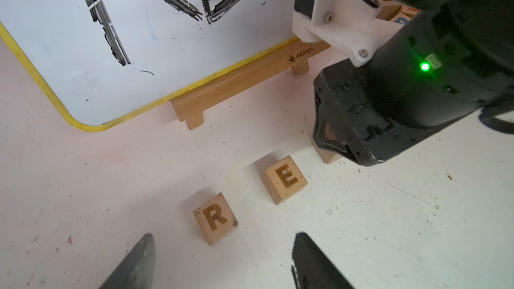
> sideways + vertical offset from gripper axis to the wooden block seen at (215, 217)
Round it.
Move the gripper 1 centimetre left and 7 centimetres down.
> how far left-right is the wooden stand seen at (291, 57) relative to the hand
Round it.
Best guess: 7 centimetres right.
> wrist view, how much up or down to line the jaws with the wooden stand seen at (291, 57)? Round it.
3 centimetres up in the wrist view.
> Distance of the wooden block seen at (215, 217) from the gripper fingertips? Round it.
Something like 10 centimetres.
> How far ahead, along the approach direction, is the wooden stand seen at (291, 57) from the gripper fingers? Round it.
Approx. 18 centimetres.
